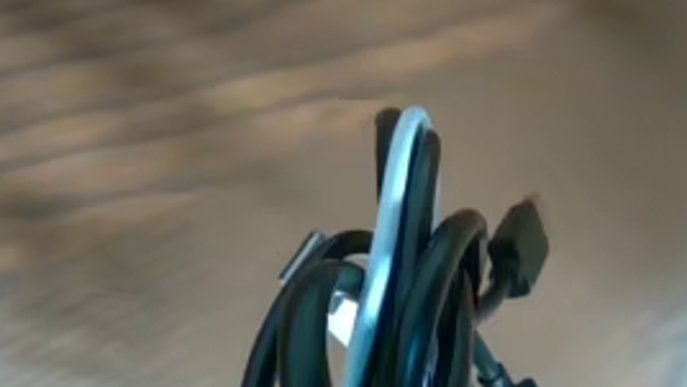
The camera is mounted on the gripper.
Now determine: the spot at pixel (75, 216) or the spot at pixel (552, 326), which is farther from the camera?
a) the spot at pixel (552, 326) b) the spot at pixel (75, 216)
a
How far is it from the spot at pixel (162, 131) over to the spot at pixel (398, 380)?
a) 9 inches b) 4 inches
a
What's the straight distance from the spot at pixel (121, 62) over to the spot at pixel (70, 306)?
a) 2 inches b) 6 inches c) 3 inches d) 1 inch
c
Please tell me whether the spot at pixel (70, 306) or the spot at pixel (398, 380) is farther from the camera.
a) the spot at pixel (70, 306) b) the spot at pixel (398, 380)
a
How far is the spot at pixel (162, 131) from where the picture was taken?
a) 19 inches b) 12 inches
b
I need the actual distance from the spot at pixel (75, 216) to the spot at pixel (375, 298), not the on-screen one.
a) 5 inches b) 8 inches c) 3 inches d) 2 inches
b
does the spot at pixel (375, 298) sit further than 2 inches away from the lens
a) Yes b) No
a
